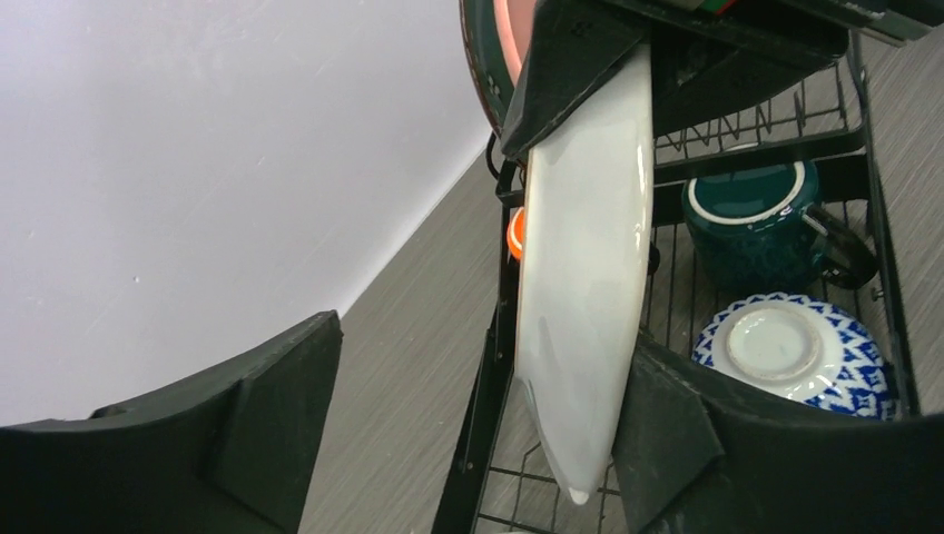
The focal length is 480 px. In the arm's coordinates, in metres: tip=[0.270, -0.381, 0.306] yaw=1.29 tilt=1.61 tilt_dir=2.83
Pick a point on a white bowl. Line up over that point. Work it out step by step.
White bowl: at (782, 342)
Going straight down, the gripper lands at: (685, 533)
Gap right in the picture ≈ 0.099 m
Gap up in the picture ≈ 0.073 m
Picture right, in the arm's axes = (cos(yaw), sin(yaw)) = (cos(1.29), sin(1.29)) = (0.277, 0.961)
Picture up, in the arm's axes = (-sin(yaw), cos(yaw)) = (-0.961, 0.277)
Move = gap right * picture right + gap up * picture up = 0.099 * (0.277, 0.961) + 0.073 * (-0.961, 0.277) = (-0.043, 0.115) m
Goal = tip + move = (0.270, -0.381) + (-0.043, 0.115) = (0.227, -0.266) m
Distance to move = sqrt((-0.043)^2 + 0.115^2) = 0.123 m
Lined up before the move (within 0.02 m)? 0.123 >= 0.02, so no
